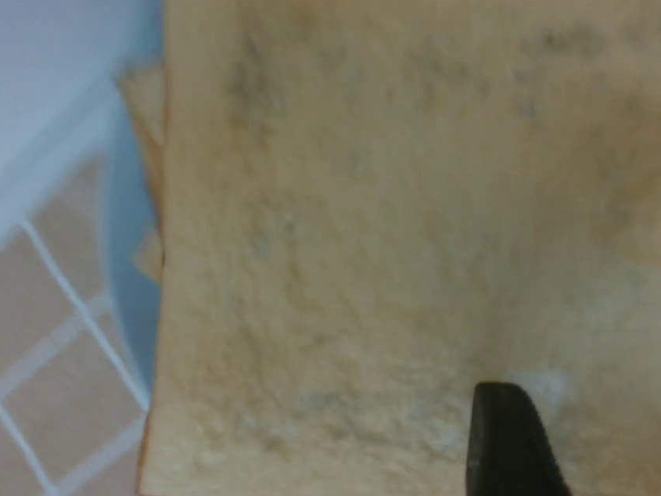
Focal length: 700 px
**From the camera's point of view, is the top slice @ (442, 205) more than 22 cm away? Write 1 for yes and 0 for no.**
0

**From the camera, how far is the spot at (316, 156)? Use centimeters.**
14.4 cm

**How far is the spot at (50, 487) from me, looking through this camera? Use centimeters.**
23.2 cm

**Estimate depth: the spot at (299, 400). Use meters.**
0.143 m

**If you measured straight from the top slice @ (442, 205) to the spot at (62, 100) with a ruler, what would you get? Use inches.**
6.4 in

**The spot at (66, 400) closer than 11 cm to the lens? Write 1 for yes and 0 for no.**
0

